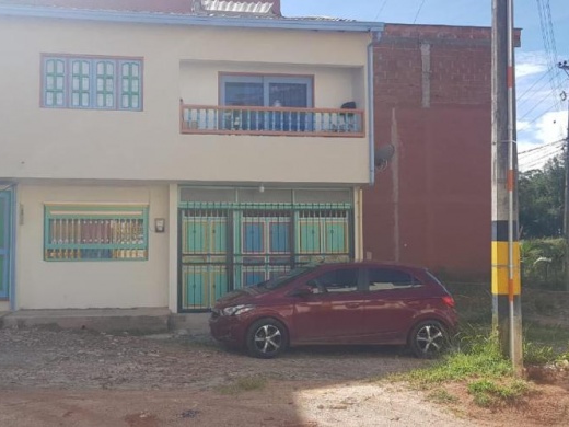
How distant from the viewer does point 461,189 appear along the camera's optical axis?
69.5 feet

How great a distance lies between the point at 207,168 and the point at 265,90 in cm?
237

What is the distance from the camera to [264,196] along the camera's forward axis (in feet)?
48.8

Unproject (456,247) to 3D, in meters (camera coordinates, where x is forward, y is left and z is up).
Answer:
(21.14, -5.25, -1.05)

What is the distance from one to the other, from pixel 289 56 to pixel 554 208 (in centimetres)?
3599

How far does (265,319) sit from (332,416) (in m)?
3.56

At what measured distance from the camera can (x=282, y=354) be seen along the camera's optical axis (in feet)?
35.4

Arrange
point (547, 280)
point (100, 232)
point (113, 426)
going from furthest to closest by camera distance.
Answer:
point (547, 280) → point (100, 232) → point (113, 426)

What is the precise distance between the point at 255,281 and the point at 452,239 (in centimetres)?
864

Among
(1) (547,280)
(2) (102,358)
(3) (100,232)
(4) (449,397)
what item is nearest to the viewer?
(4) (449,397)

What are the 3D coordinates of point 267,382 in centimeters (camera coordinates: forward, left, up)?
(847, 21, -208)

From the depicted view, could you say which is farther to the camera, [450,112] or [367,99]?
[450,112]

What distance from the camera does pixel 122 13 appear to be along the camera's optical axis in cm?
1347

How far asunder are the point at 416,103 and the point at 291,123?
7.96 m

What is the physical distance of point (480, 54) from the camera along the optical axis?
71.1ft

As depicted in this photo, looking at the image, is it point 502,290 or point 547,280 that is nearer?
point 502,290

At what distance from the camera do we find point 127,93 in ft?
45.2

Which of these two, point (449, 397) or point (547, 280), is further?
point (547, 280)

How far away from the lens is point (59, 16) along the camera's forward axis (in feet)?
43.4

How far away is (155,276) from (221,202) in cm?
209

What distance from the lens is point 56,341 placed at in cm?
1153

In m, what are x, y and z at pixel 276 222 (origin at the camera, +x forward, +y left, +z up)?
(14.89, 0.18, -0.20)

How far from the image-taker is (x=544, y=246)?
92.7ft
